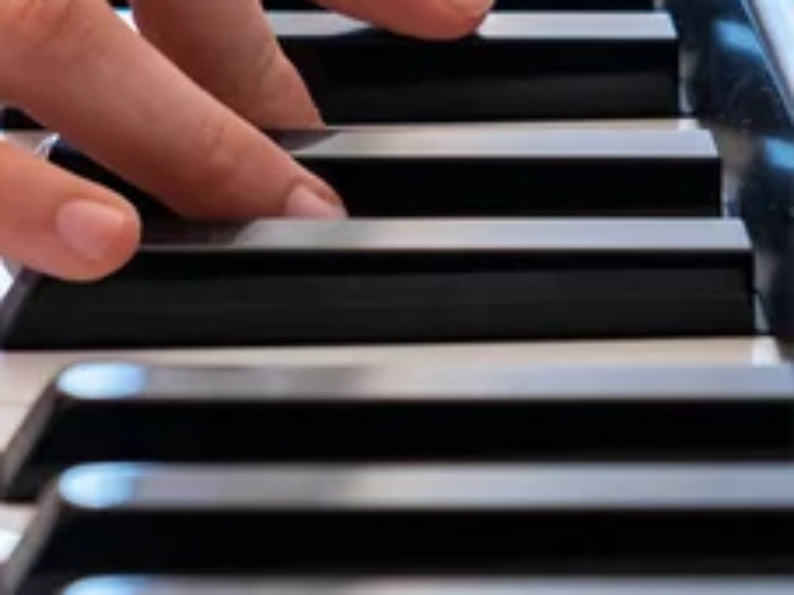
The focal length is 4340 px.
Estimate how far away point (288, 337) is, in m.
0.513
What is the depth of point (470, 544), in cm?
47.5
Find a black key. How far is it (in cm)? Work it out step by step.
Pixel: (400, 526)
Edge pixels: (15, 547), (792, 519)
Span in the image = √((792 - 15)² + (547 - 519)²) = 778 px
Physical span ≈ 8.5 cm
Depth = focal length · physical span / span in the image = 4340 · 8.5 / 778 = 47.4 cm
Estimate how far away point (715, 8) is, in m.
0.552
